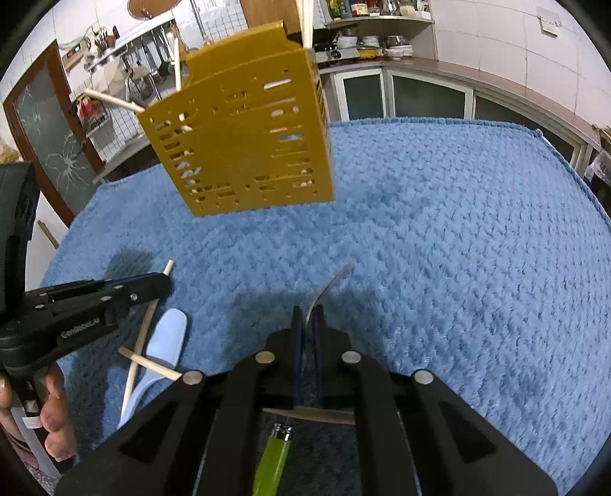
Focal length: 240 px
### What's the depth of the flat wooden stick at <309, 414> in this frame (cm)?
9.4 cm

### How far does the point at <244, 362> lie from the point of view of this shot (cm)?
7.5 cm

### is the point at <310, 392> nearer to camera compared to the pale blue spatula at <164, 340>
Yes

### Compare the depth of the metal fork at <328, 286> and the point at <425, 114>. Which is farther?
The point at <425, 114>

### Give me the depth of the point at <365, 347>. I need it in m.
0.118 m

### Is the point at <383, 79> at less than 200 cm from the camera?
Yes

